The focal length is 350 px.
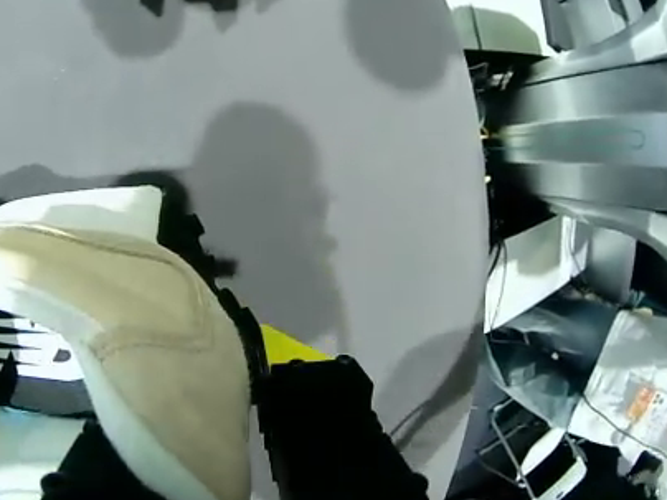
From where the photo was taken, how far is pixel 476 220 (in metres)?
0.389

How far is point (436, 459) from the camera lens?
1.610 feet

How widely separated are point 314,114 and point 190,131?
0.362 feet

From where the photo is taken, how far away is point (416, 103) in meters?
0.329

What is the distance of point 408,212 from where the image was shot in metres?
0.351

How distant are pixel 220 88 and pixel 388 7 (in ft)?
0.653

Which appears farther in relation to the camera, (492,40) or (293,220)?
(492,40)

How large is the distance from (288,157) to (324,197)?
4.9 cm

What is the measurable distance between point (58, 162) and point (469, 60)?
77.2 centimetres

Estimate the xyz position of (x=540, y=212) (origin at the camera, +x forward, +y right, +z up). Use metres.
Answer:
(0.773, 0.534, 0.070)

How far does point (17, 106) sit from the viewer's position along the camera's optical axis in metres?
0.194

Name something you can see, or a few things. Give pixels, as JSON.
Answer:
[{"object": "cream shoe", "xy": [45, 335]}]

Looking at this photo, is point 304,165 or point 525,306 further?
point 525,306

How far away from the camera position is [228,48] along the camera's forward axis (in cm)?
25.4

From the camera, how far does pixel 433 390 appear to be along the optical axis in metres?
0.432

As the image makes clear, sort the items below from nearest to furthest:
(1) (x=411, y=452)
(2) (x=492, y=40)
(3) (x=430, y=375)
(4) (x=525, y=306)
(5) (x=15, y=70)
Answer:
(5) (x=15, y=70) < (3) (x=430, y=375) < (1) (x=411, y=452) < (2) (x=492, y=40) < (4) (x=525, y=306)

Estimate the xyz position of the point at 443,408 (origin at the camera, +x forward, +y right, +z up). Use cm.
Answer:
(45.2, 16.8, -22.8)

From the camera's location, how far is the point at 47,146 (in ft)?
0.706
